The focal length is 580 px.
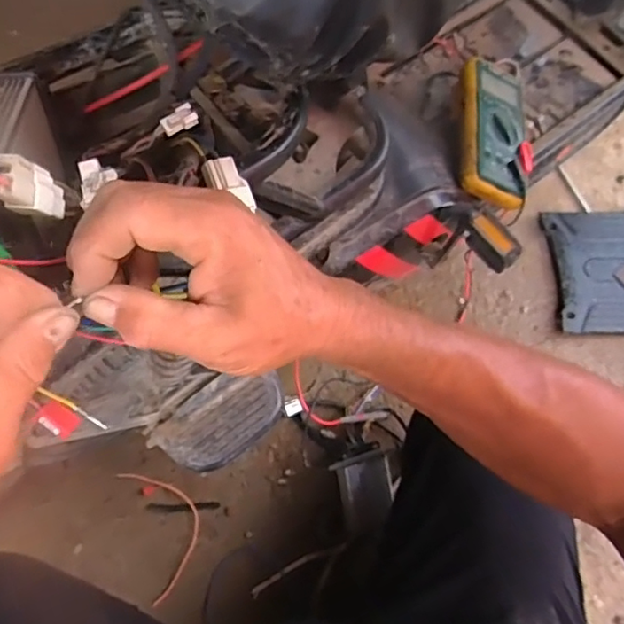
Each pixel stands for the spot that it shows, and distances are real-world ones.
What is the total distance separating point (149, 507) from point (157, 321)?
0.674 metres

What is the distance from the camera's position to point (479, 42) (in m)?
0.828

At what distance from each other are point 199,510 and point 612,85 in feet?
2.758

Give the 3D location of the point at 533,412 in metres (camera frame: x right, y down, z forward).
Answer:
(0.122, 0.055, 0.317)

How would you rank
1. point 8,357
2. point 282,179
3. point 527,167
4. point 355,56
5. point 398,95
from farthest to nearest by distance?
point 398,95
point 527,167
point 282,179
point 355,56
point 8,357

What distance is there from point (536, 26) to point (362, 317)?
77.1 cm

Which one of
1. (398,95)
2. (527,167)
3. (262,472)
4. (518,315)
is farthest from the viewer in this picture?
(518,315)

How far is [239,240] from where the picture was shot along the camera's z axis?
0.822ft

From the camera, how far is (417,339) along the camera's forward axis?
0.978ft

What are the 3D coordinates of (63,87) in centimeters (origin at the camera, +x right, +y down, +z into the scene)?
(-16.6, -15.0, 38.4)

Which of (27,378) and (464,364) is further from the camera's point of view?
(464,364)

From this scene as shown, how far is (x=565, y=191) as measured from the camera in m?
1.042

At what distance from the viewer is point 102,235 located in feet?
0.776

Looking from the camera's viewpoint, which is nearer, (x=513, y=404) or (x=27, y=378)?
(x=27, y=378)

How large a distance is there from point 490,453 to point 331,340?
0.423ft

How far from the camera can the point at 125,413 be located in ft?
2.266

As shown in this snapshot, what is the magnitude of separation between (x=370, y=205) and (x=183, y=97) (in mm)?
209

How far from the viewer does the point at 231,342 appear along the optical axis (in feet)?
0.853

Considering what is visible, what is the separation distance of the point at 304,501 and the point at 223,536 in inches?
4.93

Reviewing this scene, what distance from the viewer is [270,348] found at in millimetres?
272

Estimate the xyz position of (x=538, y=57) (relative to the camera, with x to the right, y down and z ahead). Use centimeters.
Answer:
(33.6, -37.8, 85.3)

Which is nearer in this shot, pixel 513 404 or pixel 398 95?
pixel 513 404

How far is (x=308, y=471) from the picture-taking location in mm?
841
